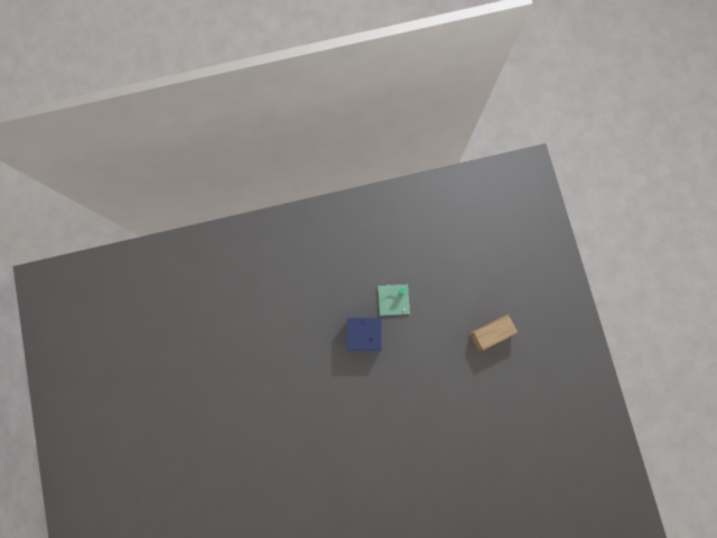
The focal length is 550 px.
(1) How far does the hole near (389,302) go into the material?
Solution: 0.5cm
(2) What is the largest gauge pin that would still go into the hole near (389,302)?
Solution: 3.0cm
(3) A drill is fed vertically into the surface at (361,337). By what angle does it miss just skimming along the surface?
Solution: 90 degrees
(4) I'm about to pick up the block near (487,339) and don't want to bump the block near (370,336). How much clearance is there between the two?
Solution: 17.9cm
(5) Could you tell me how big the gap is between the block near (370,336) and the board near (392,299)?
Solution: 0.7cm
